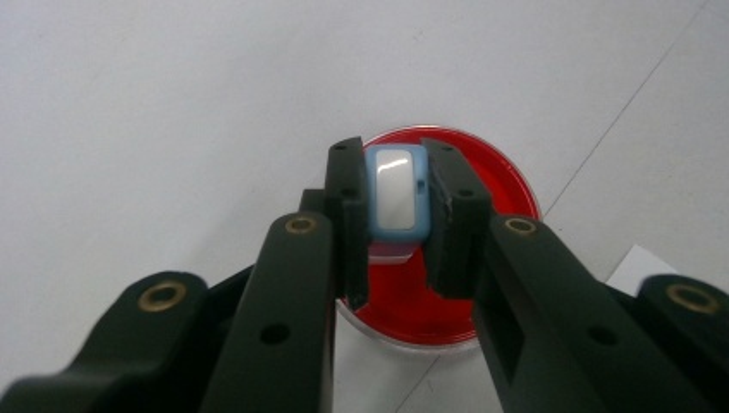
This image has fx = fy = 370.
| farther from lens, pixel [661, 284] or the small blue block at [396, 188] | small blue block at [396, 188] |
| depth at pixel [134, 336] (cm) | 5.4 |
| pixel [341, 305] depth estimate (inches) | 4.9 |
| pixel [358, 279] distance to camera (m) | 0.089 |
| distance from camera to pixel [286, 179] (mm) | 150 |
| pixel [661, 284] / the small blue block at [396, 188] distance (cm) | 6.0 |
